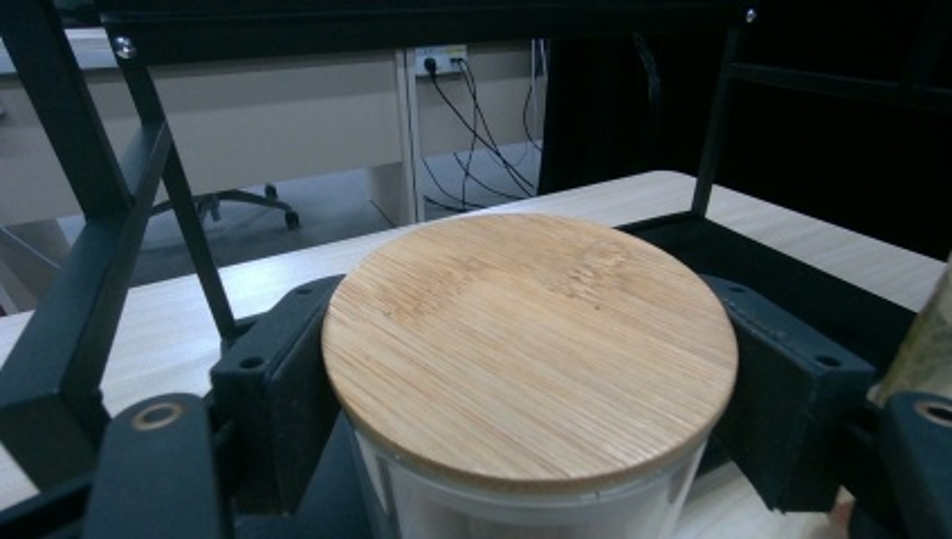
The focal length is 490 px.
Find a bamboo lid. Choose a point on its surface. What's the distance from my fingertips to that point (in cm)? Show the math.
Where the fingertips would meet: at (517, 302), depth ≈ 11.4 cm
Bamboo lid: at (531, 344), depth ≈ 6.7 cm
Ahead = object depth - fingertip depth = 6.7 - 11.4 = -4.7 cm
Right of the fingertips ≈ -0.2 cm
Down from the fingertips ≈ 0.3 cm
Total distance = √(ahead² + right² + down²) = √((-4.7)² + (-0.2)² + 0.3²) = 4.7 cm
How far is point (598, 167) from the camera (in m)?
1.46
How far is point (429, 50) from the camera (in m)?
1.50
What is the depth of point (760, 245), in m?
0.38
